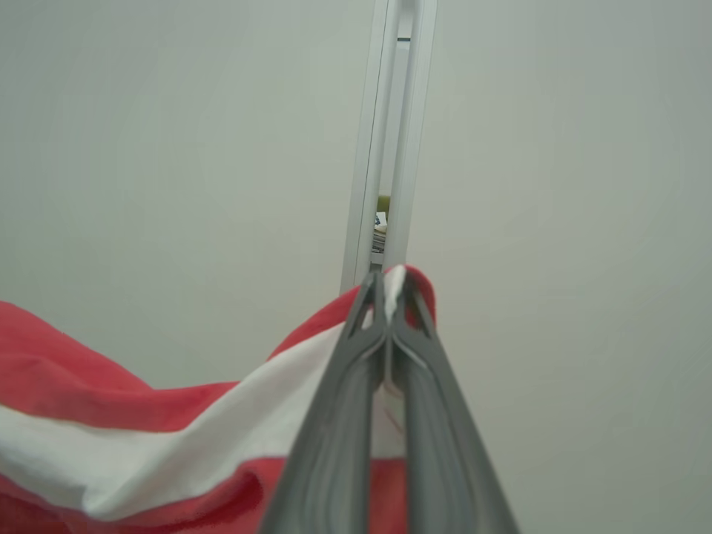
(1) The point at (658,317) is how far from the camera?
Solution: 16.8 in
(2) Need depth of the point at (471,363) from the camera.
Solution: 19.1 in
(3) Give me the range from the camera to the point at (555,113).
Solution: 18.1 in
(4) Find the distance between the point at (184,151) and the camera.
Solution: 22.5 in
